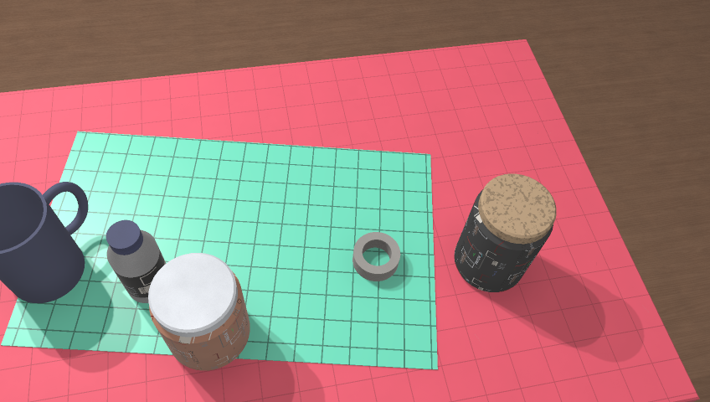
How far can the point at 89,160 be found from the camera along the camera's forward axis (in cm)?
72.7

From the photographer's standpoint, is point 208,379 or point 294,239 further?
point 294,239

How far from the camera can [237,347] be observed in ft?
1.935

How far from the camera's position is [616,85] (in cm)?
195.4

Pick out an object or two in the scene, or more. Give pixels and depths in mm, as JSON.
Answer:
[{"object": "jar", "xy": [504, 232], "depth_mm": 564}, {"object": "mug", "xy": [46, 249], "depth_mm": 572}]

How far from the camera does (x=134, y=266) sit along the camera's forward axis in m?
0.571

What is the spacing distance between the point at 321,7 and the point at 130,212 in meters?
1.542

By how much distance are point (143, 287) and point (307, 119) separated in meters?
0.299

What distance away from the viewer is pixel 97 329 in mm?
618

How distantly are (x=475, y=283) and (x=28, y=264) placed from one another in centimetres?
44.2

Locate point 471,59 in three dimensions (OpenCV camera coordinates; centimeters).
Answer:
(16.3, -19.7, 85.3)

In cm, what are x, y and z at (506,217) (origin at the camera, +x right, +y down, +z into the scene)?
(14.2, 1.5, 57.1)

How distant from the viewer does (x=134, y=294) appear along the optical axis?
61.8 centimetres

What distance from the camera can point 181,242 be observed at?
0.675 meters

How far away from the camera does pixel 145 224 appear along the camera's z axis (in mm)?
685

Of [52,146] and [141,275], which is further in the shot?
[52,146]

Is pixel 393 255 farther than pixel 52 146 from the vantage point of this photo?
No

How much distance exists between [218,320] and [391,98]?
1.331ft
